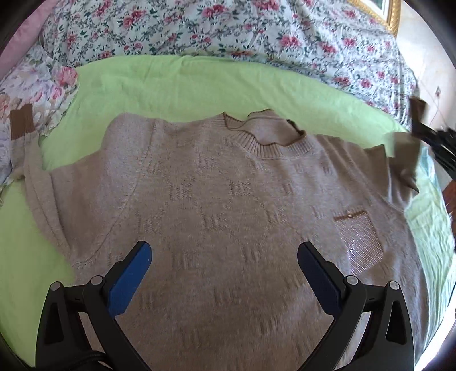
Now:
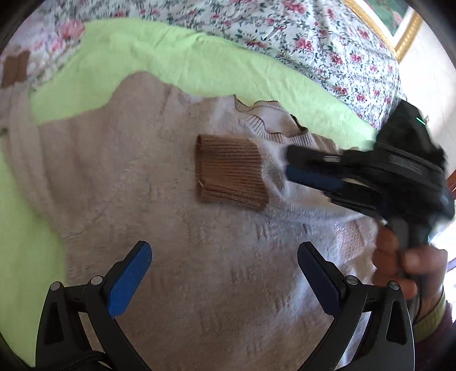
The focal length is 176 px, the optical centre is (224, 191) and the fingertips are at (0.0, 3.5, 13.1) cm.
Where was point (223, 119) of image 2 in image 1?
[209, 142]
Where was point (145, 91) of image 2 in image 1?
[128, 131]
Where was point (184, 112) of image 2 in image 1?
[171, 143]
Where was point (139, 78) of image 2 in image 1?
[121, 120]
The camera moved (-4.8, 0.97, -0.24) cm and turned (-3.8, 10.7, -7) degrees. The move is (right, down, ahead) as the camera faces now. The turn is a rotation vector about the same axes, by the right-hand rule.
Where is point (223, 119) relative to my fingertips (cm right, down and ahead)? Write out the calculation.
Match in image 1: (209, 142)
Lens distortion: small
Corrected for the turn = (209, 142) rotated by (3.8, -10.7, 7) degrees = (182, 124)
Parallax in x = 182 − 223 = -41 px
Pixels from centre = 182 − 224 = -42 px
Depth = (focal length × move right − pixels from centre × move ahead) / parallax = (176 × (-4.8) − (-42) × (-0.24)) / (-41) = (-844.8 − 10.08) / (-41) = -854.88 / (-41) = 20.9 cm
Right of the camera ≈ -0.1 cm
Down from the camera ≈ -9.0 cm
Offset = (right, down, depth) − fingertips = (-0.1, -9.0, 20.9) − (0.0, 3.5, 13.1) = (-0.1, -12.5, 7.8) cm
Would the fingertips close on that exact spot? no
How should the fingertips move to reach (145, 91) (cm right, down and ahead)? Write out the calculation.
Match in image 1: (128, 131)
Lens distortion: large, but it has little effect on this depth
Corrected for the turn = (128, 131) rotated by (3.8, -10.7, 7) degrees = (87, 93)
Parallax in x = 87 − 145 = -58 px
Pixels from centre = 87 − 224 = -137 px
Depth = (focal length × move right − pixels from centre × move ahead) / parallax = (176 × (-4.8) − (-137) × (-0.24)) / (-58) = (-844.8 − 32.88) / (-58) = -877.68 / (-58) = 15.1 cm
Right of the camera ≈ -8.4 cm
Down from the camera ≈ -10.5 cm
Offset = (right, down, depth) − fingertips = (-8.4, -10.5, 15.1) − (0.0, 3.5, 13.1) = (-8.4, -14.0, 2.0) cm
Would the fingertips close on that exact spot? no
